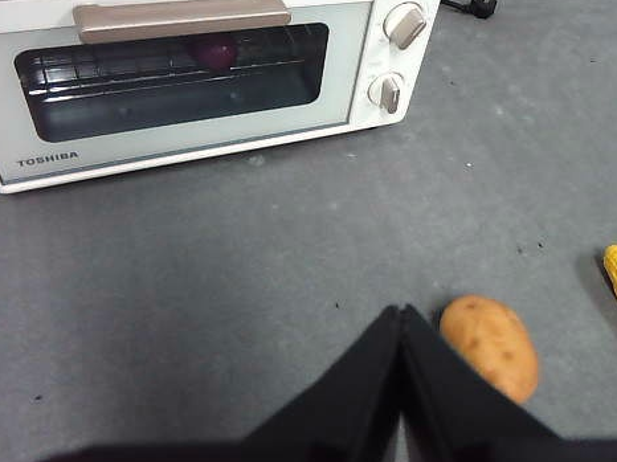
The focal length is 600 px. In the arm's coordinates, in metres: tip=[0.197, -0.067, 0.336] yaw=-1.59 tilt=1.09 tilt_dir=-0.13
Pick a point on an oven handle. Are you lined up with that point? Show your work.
Oven handle: pixel (102, 24)
Going straight down, the gripper lands: below the image
Error right in the image ≈ -0.160 m
Error up in the image ≈ 0.266 m
Image right, in the arm's axes = (cos(yaw), sin(yaw)) = (cos(-1.59), sin(-1.59)) = (-0.019, -1.000)
Image up, in the arm's axes = (-sin(yaw), cos(yaw)) = (1.000, -0.019)
Move = error right · image right + error up · image up = -0.160 · (-0.019, -1.000) + 0.266 · (1.000, -0.019) = (0.269, 0.155) m
Goal = tip + move = (0.197, -0.067) + (0.269, 0.155) = (0.466, 0.088) m
Length of the move = √(0.269² + 0.155²) = 0.310 m
Lined up (within 0.02 m)? 0.310 ≥ 0.02, so no
